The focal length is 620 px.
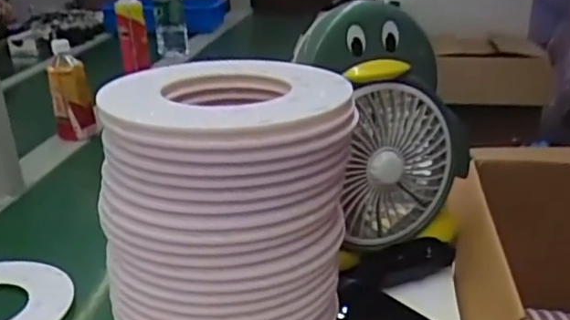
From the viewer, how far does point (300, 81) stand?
1.707 feet

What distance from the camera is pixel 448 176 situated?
749mm

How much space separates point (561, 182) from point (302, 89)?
0.52 metres

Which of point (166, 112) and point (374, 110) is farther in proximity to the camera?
point (374, 110)

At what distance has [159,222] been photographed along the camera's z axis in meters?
0.44

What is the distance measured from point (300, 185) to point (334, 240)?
7.6cm

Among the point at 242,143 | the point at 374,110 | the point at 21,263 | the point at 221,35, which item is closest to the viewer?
the point at 242,143

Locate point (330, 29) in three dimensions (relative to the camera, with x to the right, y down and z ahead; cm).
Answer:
(4.8, -13.5, 66.6)

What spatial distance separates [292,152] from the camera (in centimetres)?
42.5

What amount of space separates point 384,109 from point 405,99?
0.105 ft

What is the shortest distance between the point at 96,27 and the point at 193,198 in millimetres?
2131

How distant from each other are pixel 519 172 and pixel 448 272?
8.88 inches

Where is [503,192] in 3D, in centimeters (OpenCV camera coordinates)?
(30.0, 4.6, 84.7)

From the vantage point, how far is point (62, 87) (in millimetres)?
1189

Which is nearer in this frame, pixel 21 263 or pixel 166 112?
pixel 166 112

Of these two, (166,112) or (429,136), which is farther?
(429,136)

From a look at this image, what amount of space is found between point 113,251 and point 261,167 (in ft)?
0.47

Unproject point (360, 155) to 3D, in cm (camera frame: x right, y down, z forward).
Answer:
(8.2, -0.4, 67.3)

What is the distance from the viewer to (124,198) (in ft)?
1.50

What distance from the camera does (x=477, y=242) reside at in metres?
0.80

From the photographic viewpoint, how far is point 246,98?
1.807 feet

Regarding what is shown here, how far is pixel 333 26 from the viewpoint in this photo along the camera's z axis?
664mm

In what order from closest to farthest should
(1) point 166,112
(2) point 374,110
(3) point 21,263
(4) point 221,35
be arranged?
(1) point 166,112 → (2) point 374,110 → (3) point 21,263 → (4) point 221,35
